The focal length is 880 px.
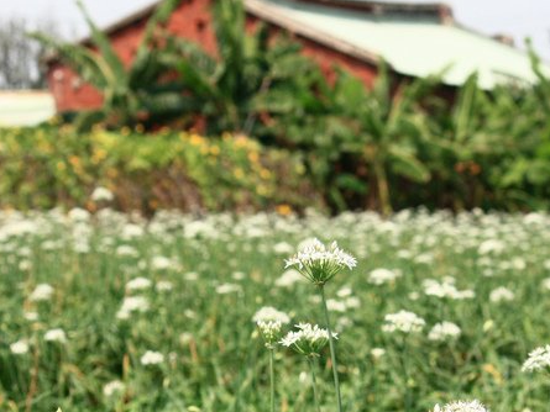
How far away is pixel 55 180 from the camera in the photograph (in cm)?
1372

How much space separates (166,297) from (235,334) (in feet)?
2.88

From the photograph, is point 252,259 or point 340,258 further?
point 252,259

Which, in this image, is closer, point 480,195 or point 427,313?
point 427,313

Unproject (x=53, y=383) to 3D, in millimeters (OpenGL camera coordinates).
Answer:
(-1031, -829, -4151)

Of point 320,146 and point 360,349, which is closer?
point 360,349

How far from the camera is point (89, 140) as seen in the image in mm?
14223

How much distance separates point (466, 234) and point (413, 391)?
5735 millimetres

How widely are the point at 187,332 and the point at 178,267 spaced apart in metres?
1.20

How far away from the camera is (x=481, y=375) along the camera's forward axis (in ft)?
13.5

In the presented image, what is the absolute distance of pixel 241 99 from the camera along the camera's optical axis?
20284mm

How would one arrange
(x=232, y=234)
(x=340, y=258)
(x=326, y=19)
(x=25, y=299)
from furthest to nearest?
(x=326, y=19) > (x=232, y=234) > (x=25, y=299) > (x=340, y=258)

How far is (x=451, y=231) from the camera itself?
31.4 ft

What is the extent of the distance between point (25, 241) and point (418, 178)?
422 inches

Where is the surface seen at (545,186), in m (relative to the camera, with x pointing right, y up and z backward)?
(6.06, 0.43, -19.57)

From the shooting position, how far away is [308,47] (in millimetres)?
21861

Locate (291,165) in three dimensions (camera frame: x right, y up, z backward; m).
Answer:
(0.30, 0.73, -16.30)

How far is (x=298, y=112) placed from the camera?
61.1 ft

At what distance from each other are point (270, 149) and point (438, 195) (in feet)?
14.4

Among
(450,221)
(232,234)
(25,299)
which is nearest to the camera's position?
(25,299)

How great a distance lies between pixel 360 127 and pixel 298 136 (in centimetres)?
127

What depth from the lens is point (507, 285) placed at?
19.0ft

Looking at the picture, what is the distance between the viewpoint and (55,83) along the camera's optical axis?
25161mm
